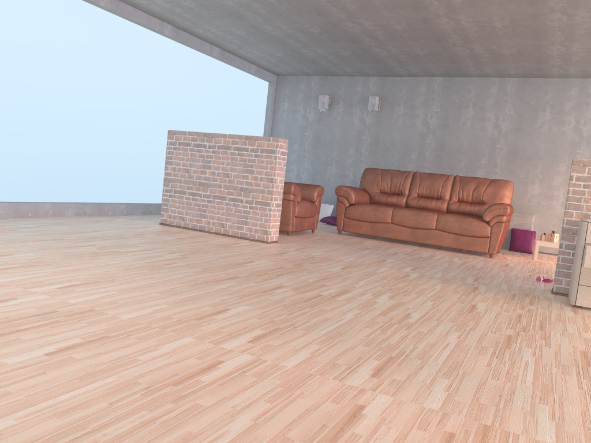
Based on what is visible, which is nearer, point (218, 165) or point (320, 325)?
point (320, 325)

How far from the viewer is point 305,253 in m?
4.72

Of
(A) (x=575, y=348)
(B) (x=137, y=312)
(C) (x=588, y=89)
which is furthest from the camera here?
(C) (x=588, y=89)

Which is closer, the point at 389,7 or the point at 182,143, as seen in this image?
the point at 389,7

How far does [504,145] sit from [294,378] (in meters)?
6.73

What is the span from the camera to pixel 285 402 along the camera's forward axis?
153cm

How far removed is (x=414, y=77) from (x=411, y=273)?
187 inches

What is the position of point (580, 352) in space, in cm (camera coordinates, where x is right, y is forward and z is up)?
(135, 243, -62)

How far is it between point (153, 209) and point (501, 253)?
462 cm

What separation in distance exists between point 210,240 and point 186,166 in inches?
43.3

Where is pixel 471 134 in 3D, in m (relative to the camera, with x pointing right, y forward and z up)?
(2.65, 7.70, 1.31)

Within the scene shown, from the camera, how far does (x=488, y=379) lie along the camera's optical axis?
1922 mm

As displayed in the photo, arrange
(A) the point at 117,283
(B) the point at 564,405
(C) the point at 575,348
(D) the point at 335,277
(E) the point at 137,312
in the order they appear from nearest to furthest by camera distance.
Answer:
1. (B) the point at 564,405
2. (E) the point at 137,312
3. (C) the point at 575,348
4. (A) the point at 117,283
5. (D) the point at 335,277

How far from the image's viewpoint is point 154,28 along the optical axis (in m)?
6.39

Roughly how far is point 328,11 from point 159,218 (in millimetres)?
3153

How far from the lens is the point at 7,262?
3015mm

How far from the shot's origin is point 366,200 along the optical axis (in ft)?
23.5

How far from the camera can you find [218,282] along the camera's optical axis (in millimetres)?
3076

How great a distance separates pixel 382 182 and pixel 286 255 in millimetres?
3188

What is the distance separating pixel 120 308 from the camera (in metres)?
2.33

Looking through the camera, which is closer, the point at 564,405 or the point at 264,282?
the point at 564,405

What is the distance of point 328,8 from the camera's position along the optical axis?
535 centimetres

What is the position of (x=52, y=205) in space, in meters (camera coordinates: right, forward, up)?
(-2.57, 5.42, 0.17)
